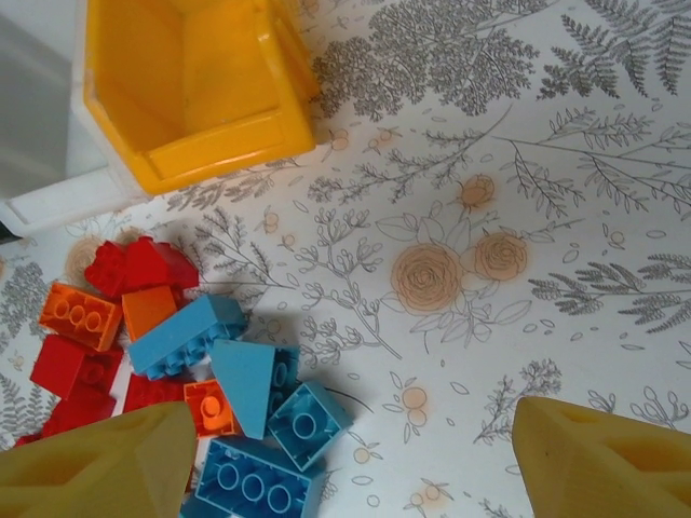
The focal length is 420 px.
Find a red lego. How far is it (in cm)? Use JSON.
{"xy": [70, 369], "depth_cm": 26.4}
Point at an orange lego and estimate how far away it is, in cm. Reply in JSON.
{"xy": [209, 407], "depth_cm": 24.4}
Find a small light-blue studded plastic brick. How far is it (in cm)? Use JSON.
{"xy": [251, 480], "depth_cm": 22.2}
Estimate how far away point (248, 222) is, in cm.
28.1
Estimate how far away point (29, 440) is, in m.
0.289
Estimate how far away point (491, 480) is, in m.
0.205
